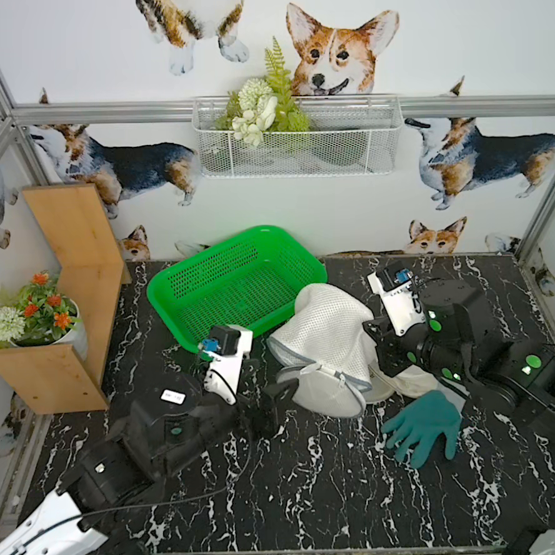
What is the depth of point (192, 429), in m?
0.496
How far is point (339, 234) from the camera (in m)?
1.233
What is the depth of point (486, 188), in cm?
112.1
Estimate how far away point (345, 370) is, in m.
0.738
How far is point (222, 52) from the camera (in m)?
0.877
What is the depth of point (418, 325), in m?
0.617
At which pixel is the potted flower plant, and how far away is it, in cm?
(38, 314), 84.2 cm
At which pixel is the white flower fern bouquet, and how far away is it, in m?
(271, 104), 0.795 m
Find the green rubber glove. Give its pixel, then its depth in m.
(432, 414), 0.945 m
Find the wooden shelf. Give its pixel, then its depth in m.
(66, 375), 0.857 m
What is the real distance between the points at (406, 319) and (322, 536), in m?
0.442
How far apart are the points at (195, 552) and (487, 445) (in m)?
0.582
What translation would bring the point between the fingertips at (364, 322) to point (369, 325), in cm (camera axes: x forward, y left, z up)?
-2.5, -0.2, -0.4
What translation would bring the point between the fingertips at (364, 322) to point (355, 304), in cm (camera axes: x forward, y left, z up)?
-1.6, 1.6, 2.8
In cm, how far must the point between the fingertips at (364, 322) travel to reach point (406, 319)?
10.8
